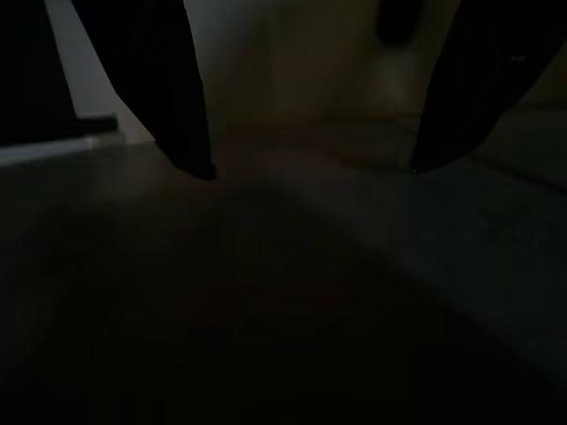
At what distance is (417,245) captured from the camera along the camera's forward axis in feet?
0.252

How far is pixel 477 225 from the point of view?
0.084 m

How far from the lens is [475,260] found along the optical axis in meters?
0.073

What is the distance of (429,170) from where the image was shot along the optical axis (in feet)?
0.332
